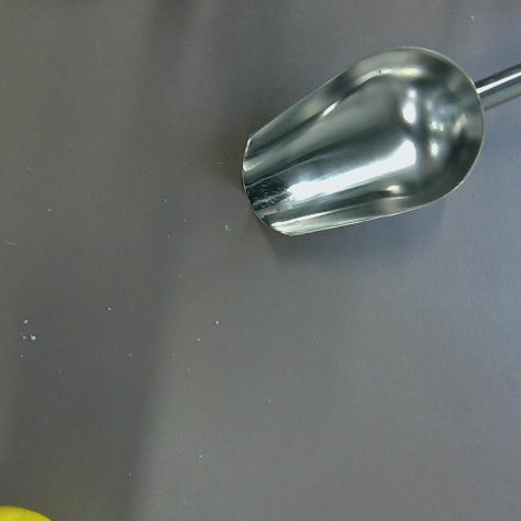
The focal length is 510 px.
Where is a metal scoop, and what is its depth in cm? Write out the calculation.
Pixel: (383, 140)
Endpoints: (402, 49), (444, 195)
Apparent size = sqrt((444 - 402)**2 + (195 - 49)**2) = 152 px
Actual size ~ 9.2 cm
Distance from the camera = focal length * actual size / apparent size = 510 * 9.2 / 152 = 30.9 cm
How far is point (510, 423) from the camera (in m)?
0.339
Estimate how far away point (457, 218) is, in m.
0.343
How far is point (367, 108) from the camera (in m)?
0.312
